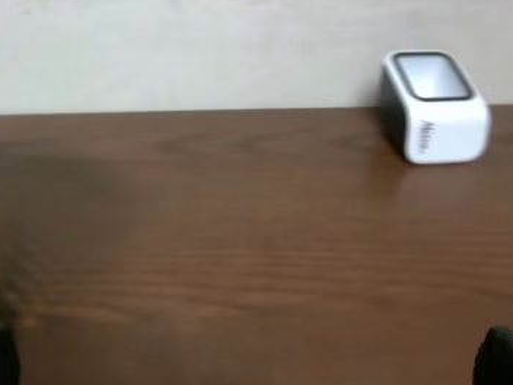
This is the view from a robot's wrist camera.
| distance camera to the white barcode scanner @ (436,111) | 47 centimeters |
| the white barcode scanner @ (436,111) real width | 11 centimeters |
